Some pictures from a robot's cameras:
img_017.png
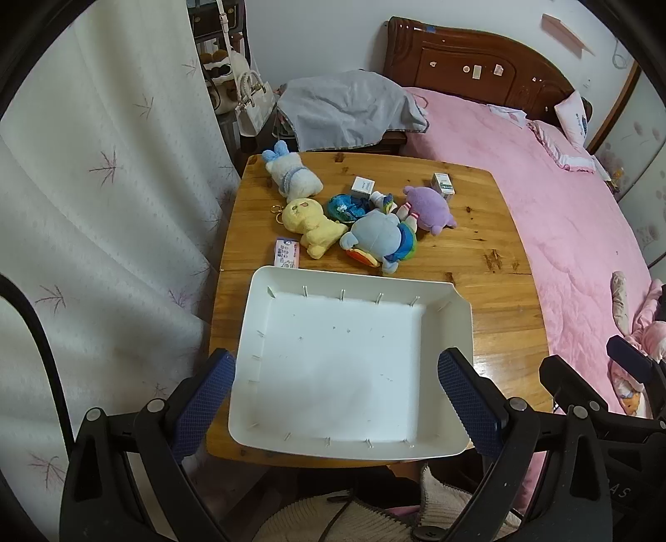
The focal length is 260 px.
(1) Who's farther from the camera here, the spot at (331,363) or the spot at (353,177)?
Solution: the spot at (353,177)
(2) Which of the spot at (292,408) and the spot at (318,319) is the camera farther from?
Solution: the spot at (318,319)
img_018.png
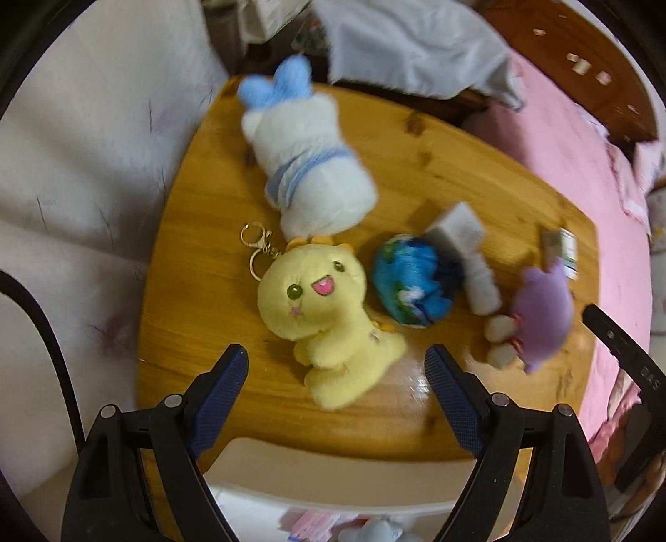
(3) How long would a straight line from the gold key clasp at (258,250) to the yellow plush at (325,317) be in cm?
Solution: 8.2cm
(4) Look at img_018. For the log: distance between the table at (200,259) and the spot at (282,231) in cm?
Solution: 7.2cm
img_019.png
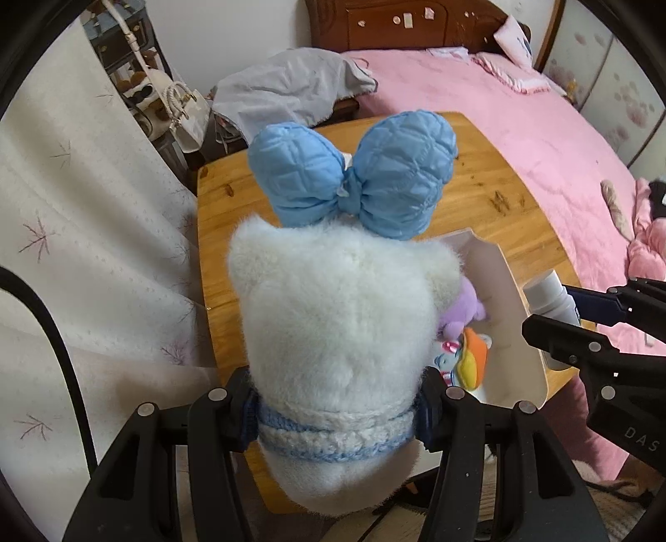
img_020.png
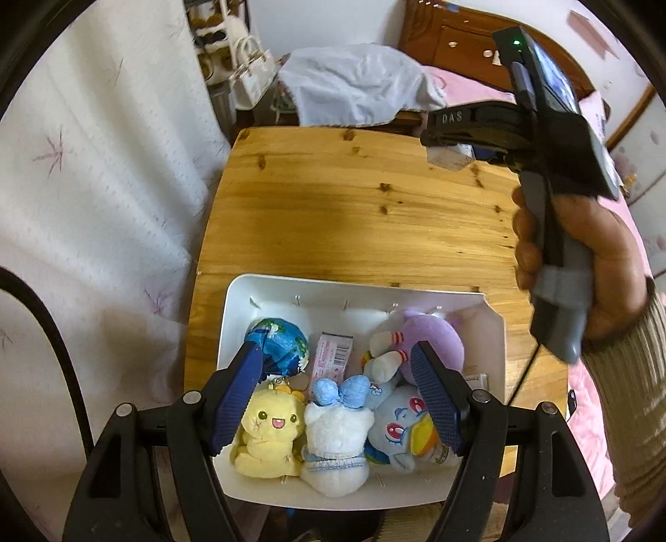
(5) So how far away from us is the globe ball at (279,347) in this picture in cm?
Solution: 26.4cm
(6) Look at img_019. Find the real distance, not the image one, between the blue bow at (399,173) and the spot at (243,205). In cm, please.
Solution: 35.2cm
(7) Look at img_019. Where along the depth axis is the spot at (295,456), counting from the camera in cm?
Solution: 6.9cm
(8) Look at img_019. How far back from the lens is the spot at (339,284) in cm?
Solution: 6.7cm
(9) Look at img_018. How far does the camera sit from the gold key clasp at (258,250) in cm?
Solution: 20.0cm
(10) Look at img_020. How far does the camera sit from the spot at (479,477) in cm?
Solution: 4.3cm
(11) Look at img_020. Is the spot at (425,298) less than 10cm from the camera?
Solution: no
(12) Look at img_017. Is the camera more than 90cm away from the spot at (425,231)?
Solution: no
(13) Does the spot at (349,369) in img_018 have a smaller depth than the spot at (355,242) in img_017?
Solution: yes
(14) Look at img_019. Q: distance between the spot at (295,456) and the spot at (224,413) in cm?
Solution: 2.7cm
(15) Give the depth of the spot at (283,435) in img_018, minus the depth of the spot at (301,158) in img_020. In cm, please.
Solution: -18.4cm
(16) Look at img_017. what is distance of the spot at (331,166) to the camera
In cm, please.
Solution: 49.7cm
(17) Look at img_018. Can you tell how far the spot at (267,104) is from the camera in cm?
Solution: 16.7cm
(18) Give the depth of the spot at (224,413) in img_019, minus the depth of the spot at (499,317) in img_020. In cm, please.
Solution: -16.6cm
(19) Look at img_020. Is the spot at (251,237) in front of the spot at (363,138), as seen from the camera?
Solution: yes
